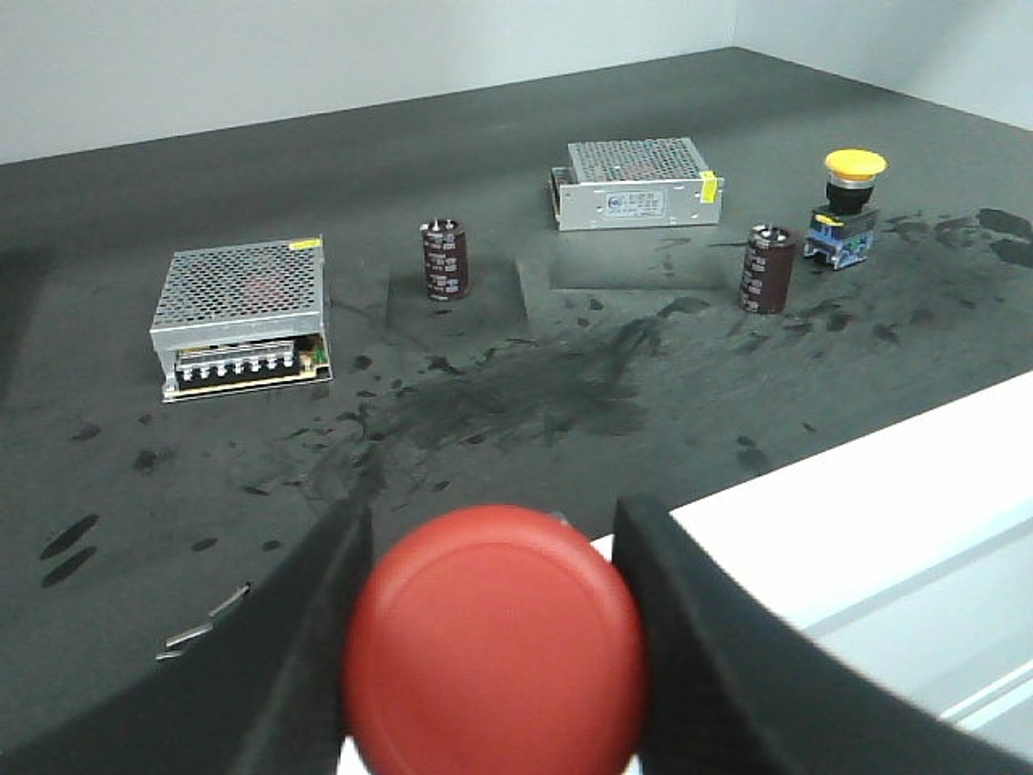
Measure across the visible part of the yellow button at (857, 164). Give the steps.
True span ≈ 3.9 cm
Opposite edges: (825, 164), (886, 164)
Apparent span = 886 − 825 = 61 px
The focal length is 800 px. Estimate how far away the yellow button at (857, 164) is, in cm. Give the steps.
Distance from the camera = focal length × true span ÷ apparent span = 800 × 3.9 ÷ 61 = 51.1 cm
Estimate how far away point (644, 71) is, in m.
1.049
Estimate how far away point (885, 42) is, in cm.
93.4
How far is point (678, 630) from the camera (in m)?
0.086
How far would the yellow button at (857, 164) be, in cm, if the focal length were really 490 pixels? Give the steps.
Distance from the camera = focal length × true span ÷ apparent span = 490 × 3.9 ÷ 61 = 31.3 cm
